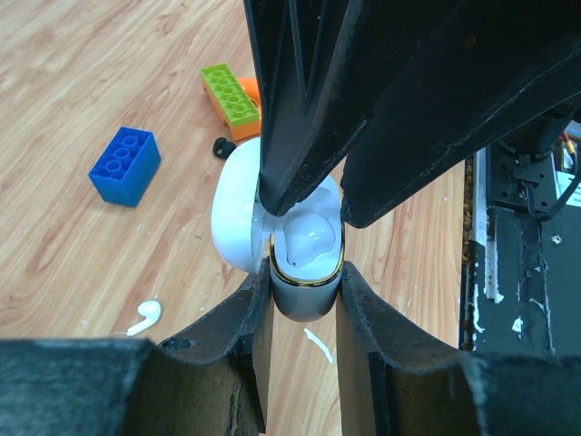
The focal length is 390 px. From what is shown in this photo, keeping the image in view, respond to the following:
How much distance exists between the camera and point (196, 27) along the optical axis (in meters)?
0.567

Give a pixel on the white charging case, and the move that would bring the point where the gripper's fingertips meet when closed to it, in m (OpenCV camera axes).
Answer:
(308, 301), offset (-0.001, 0.006, -0.034)

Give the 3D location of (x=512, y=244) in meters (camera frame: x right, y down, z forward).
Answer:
(0.215, 0.026, 0.367)

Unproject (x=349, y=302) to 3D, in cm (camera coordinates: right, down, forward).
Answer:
(1.6, 2.2, 10.3)

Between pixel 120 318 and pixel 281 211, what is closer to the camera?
pixel 281 211

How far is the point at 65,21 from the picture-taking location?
1.859 ft

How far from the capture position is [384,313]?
0.094 meters

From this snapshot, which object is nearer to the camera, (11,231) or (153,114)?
(11,231)

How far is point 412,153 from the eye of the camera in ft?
0.322

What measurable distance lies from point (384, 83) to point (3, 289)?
1.224 ft

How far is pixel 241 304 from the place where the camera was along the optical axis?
100 mm

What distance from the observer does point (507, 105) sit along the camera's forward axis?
0.268 feet

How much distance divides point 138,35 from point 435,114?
0.568 metres

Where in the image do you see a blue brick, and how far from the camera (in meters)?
(125, 165), 0.366 meters

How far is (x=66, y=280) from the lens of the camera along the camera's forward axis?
338mm

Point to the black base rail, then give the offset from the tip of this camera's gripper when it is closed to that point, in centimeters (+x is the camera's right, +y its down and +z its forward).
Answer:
[536, 255], offset (22.7, 1.7, 20.8)

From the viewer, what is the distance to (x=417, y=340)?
7.7 cm

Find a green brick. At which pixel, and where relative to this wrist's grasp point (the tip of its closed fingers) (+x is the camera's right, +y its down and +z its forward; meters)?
[231,91], offset (-0.072, -0.159, 0.291)

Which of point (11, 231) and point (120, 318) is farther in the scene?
point (11, 231)

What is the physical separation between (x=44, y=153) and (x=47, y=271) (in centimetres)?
14.6

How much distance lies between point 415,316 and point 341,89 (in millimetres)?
291
